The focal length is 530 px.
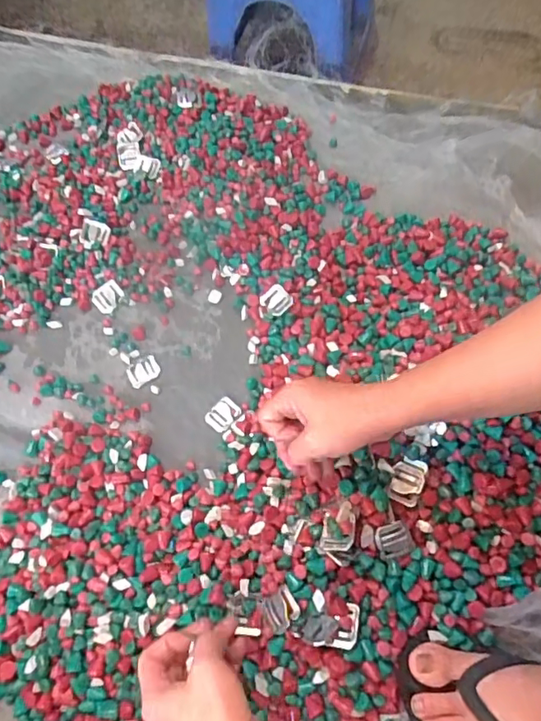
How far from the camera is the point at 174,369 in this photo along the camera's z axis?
60.7 cm

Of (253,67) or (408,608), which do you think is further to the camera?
(253,67)

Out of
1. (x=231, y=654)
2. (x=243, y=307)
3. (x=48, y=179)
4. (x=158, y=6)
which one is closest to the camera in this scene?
(x=231, y=654)

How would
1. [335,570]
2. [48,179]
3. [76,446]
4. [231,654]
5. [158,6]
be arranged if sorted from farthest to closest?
1. [158,6]
2. [48,179]
3. [76,446]
4. [335,570]
5. [231,654]

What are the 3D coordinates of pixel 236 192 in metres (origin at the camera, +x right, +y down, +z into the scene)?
(-0.043, -0.212, 0.669)

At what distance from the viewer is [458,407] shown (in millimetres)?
373

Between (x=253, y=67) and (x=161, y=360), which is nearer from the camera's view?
(x=161, y=360)

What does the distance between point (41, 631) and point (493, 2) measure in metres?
1.255

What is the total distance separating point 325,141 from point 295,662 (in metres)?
0.621

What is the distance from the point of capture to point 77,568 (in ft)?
1.613

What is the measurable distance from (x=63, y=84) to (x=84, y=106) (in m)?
0.058

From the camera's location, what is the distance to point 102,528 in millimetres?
518

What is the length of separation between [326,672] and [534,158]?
0.601 metres

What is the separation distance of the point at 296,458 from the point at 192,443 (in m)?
0.190

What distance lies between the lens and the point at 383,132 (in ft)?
2.364

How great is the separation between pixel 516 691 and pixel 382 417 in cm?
24.3

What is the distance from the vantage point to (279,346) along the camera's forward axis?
0.588 m

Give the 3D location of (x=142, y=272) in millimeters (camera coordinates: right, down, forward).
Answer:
(-157, -109, 651)

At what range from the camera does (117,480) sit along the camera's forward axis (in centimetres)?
54.2

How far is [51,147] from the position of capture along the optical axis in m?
0.757

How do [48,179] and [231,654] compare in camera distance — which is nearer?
[231,654]

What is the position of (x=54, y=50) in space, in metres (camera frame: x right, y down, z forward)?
(-0.329, -0.473, 0.807)

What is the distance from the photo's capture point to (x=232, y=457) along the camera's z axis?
548mm
